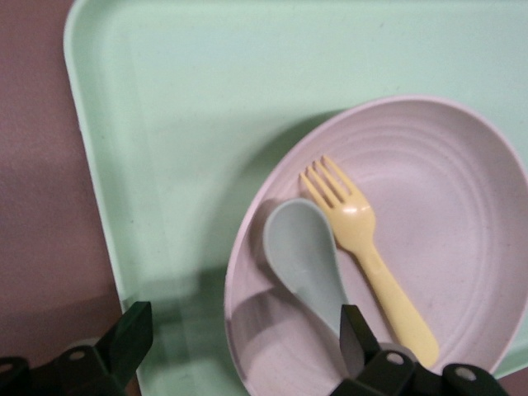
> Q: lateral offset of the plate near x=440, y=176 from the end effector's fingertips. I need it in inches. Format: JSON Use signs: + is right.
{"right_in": 4.6}
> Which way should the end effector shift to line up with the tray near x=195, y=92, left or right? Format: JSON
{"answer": "left"}
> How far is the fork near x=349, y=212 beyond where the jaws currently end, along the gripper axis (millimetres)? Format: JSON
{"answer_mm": 8}
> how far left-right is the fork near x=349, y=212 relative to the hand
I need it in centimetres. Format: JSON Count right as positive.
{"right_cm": 5.4}
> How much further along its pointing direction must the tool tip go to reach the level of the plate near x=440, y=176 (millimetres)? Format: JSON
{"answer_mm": 38}
